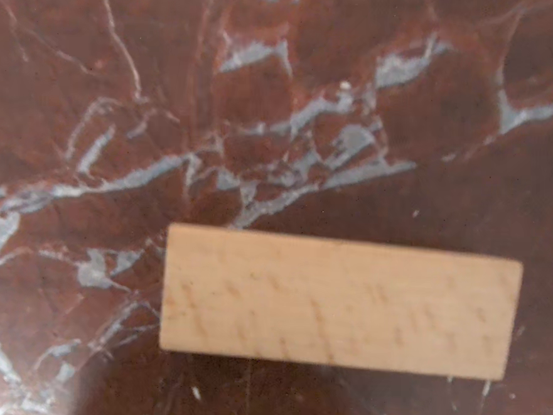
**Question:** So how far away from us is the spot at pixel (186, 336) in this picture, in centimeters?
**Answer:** 8.6 cm

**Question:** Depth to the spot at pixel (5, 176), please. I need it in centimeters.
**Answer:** 9.2 cm

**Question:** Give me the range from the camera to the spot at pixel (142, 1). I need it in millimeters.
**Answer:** 97 mm

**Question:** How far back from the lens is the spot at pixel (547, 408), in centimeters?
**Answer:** 11.6 cm

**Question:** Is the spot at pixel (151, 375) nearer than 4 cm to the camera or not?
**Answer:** no

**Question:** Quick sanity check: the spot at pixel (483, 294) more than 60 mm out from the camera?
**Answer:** yes

